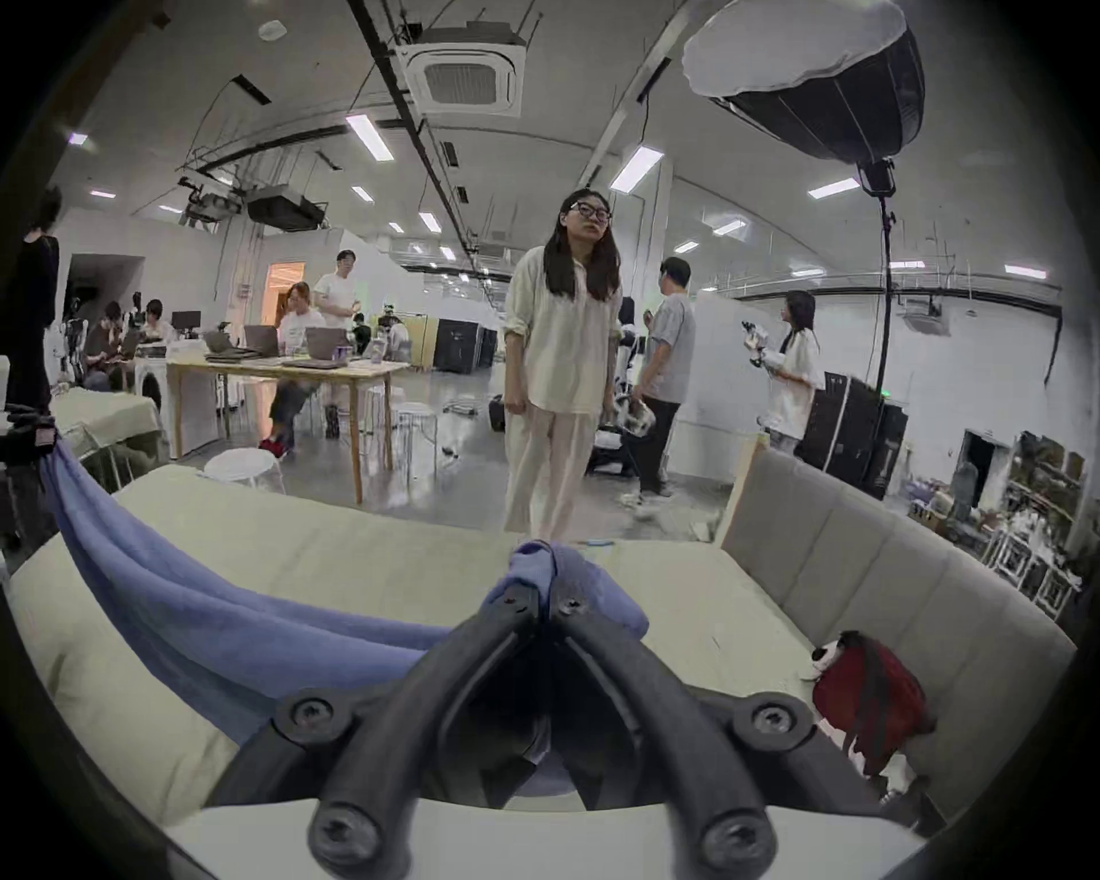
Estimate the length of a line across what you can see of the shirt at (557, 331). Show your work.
Physical span ≈ 40.0 cm
Opposite edges: (505, 319), (609, 343)
Span in the image = sqrt((609 - 505)^2 + (343 - 319)^2) = 107 px
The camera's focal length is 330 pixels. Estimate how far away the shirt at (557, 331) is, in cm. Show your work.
Depth = focal length * physical span / span in the image = 330 * 40.0 / 107 = 123.4 cm
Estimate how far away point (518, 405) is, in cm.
116.5
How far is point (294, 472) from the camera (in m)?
1.747
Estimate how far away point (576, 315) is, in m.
1.109
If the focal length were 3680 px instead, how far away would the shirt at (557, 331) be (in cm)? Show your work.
Depth = focal length * physical span / span in the image = 3680 * 40.0 / 107 = 1375.7 cm
